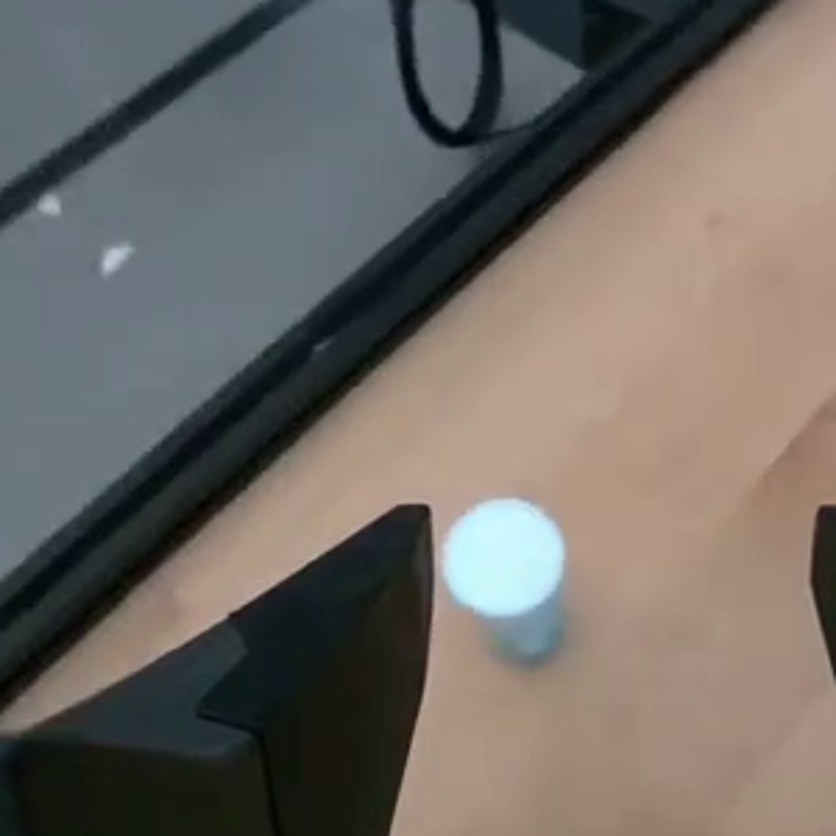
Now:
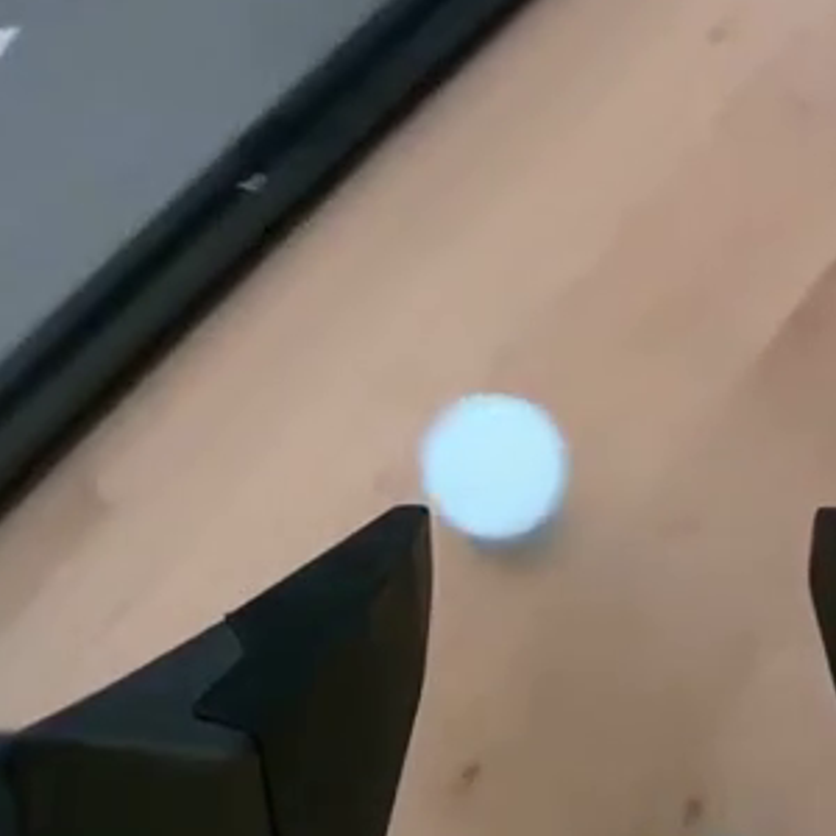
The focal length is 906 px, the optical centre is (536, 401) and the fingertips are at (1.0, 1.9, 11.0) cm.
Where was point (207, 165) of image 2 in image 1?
[284, 333]
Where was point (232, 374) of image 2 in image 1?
[296, 504]
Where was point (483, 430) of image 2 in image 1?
[497, 526]
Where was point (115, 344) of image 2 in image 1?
[202, 475]
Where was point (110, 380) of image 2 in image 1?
[195, 506]
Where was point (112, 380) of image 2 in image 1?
[197, 507]
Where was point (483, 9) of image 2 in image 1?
[516, 206]
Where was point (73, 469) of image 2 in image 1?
[159, 581]
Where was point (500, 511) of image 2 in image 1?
[506, 598]
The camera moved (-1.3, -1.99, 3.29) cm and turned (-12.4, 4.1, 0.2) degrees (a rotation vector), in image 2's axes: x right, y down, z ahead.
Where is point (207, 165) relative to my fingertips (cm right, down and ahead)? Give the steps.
In image 1: (284, 333)
Lens distortion: small
Corrected for the turn = (284, 333) rotated by (12.4, -4.1, -0.2) degrees = (200, 126)
Parallax in y = 126 − 165 = -39 px
Pixels from centre = 126 − 401 = -275 px
Depth = (focal length × move down − pixels from centre × move ahead) ÷ parallax = (906 × (-1.99) − (-275) × 3.29) ÷ (-39) = (-1802.94 − (-904.75)) ÷ (-39) = -898.19 ÷ (-39) = 23.0 cm
Right of the camera = (x − centre x) × depth ÷ focal length = (207 − 536) × 23.0 ÷ 906 = -8.4 cm
Down from the camera = (y − centre y) × depth ÷ focal length = (165 − 401) × 23.0 ÷ 906 = -6.0 cm
Offset = (right, down, depth) − fingertips = (-8.4, -6.0, 23.0) − (1.0, 1.9, 11.0) = (-9.4, -7.9, 12.0) cm
Between the fingers? no
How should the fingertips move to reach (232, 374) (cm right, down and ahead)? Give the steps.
In image 1: (296, 504)
Lens distortion: small
Corrected for the turn = (296, 504) rotated by (12.4, -4.1, -0.2) degrees = (225, 308)
Parallax in y = 308 − 374 = -66 px
Pixels from centre = 308 − 401 = -93 px
Depth = (focal length × move down − pixels from centre × move ahead) ÷ parallax = (906 × (-1.99) − (-93) × 3.29) ÷ (-66) = (-1802.94 − (-305.97)) ÷ (-66) = -1496.97 ÷ (-66) = 22.7 cm
Right of the camera = (x − centre x) × depth ÷ focal length = (232 − 536) × 22.7 ÷ 906 = -7.6 cm
Down from the camera = (y − centre y) × depth ÷ focal length = (374 − 401) × 22.7 ÷ 906 = -0.7 cm
Offset = (right, down, depth) − fingertips = (-7.6, -0.7, 22.7) − (1.0, 1.9, 11.0) = (-8.6, -2.6, 11.7) cm
Between the fingers? no
